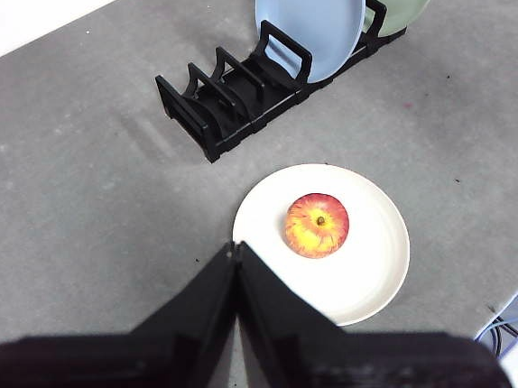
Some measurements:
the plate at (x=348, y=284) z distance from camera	46.5 cm.
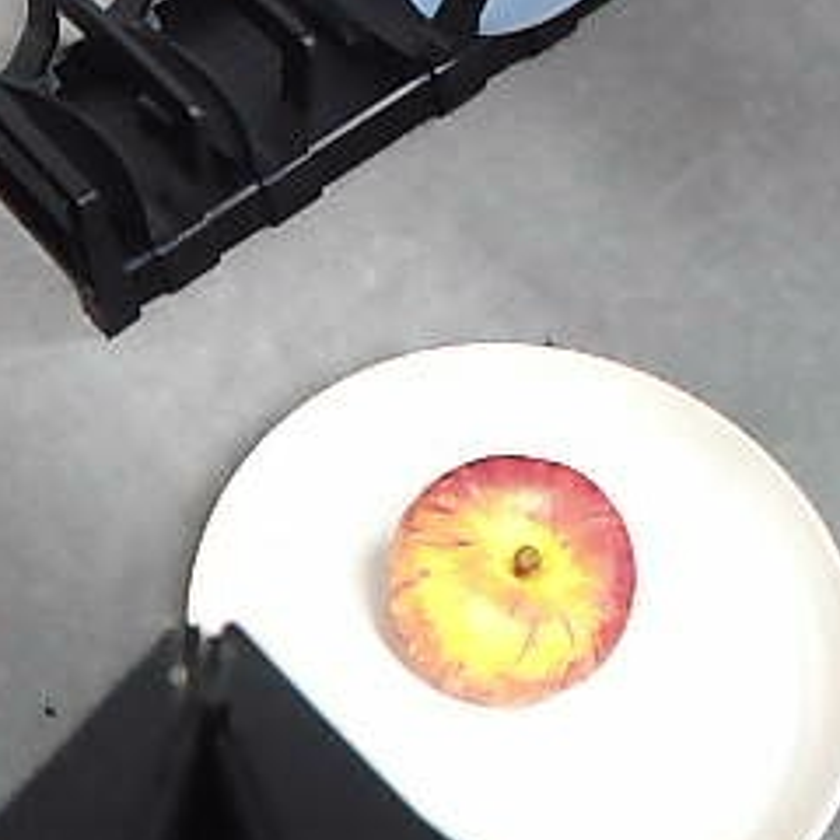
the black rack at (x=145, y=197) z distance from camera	58.2 cm.
